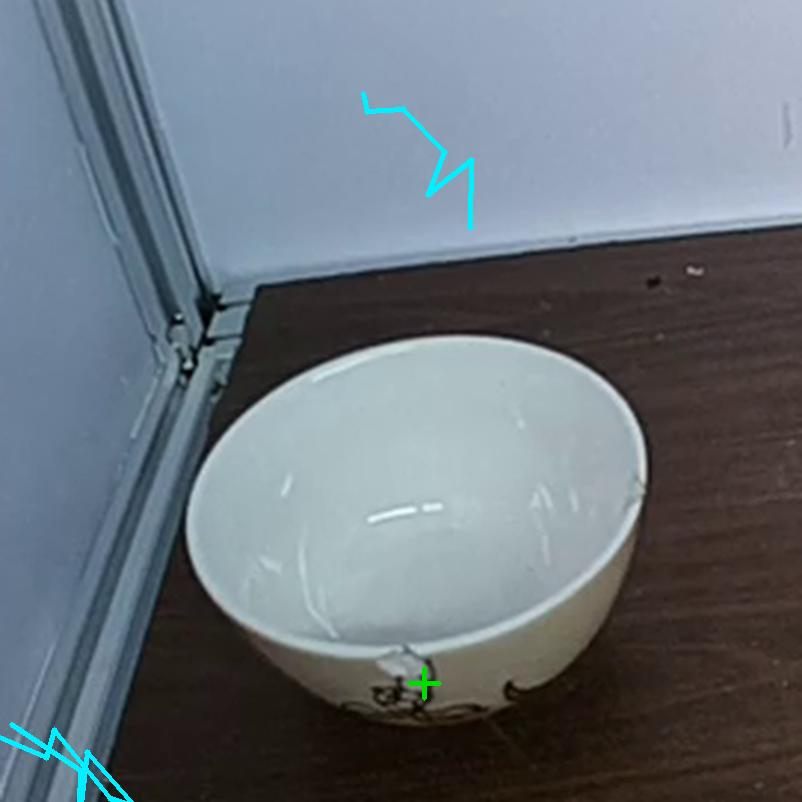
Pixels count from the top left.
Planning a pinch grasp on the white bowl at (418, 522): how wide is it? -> Approx. 4.4in
